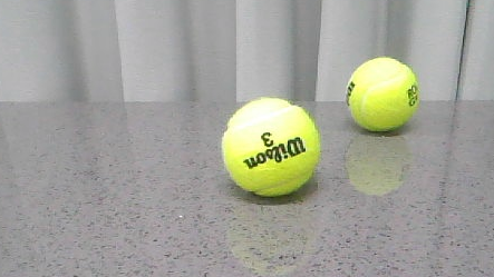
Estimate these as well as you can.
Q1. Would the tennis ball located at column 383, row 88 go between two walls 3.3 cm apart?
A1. No

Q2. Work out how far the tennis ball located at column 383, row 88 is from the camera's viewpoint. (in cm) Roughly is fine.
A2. Around 49 cm

